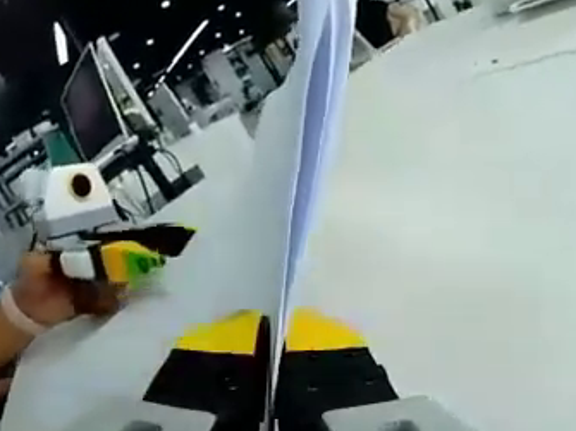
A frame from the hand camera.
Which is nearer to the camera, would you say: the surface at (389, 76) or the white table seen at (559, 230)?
the white table seen at (559, 230)

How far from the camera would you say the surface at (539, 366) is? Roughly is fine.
9 centimetres

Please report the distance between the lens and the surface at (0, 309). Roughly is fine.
29 centimetres

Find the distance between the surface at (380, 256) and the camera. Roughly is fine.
19 centimetres

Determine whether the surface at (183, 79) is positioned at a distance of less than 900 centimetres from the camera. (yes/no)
yes

